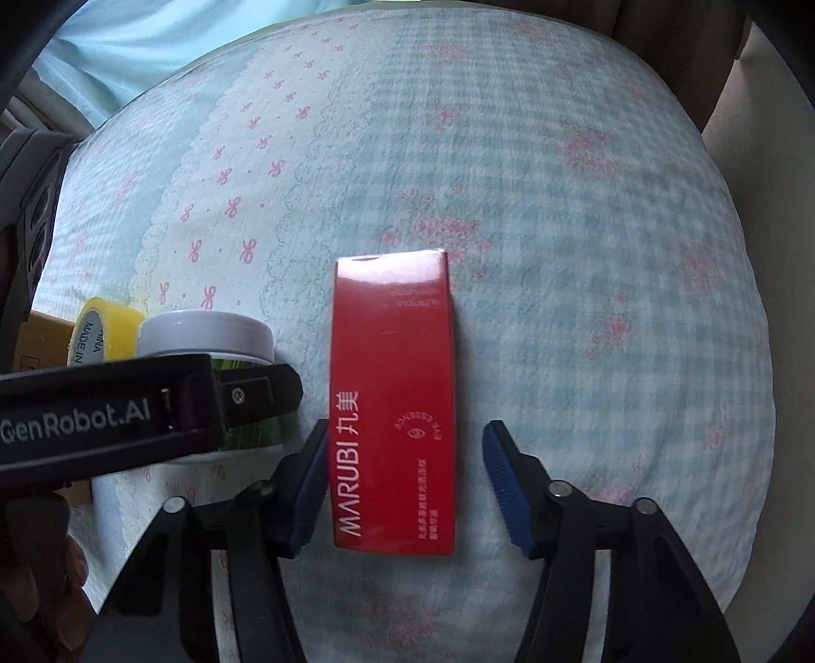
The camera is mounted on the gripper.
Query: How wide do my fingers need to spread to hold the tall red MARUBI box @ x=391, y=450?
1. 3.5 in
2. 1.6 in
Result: 2. 1.6 in
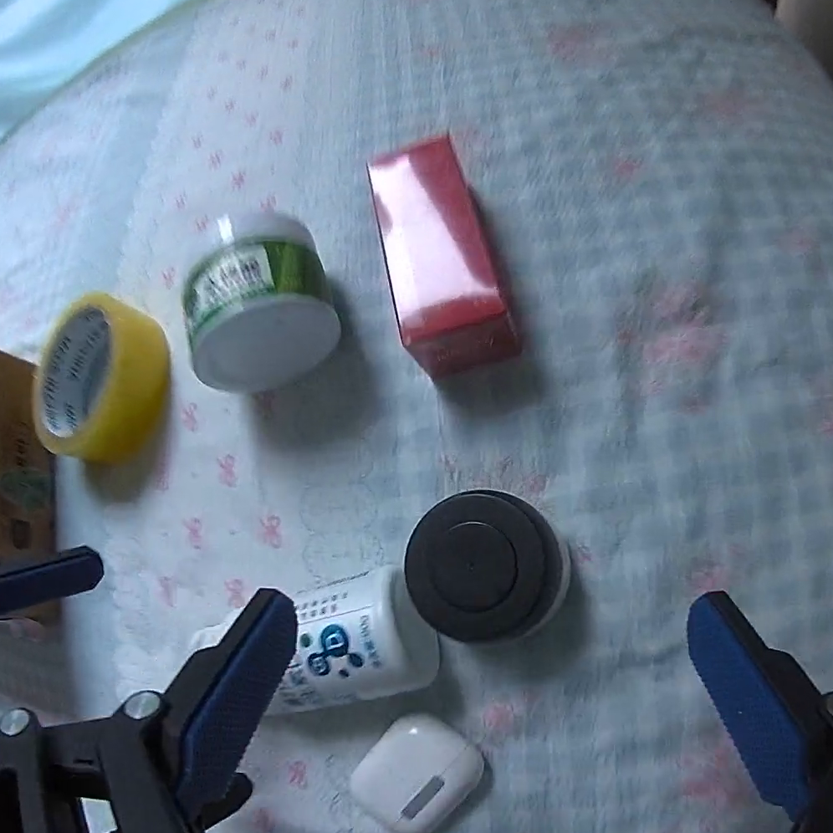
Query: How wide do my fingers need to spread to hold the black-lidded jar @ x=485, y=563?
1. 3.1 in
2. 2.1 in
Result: 2. 2.1 in
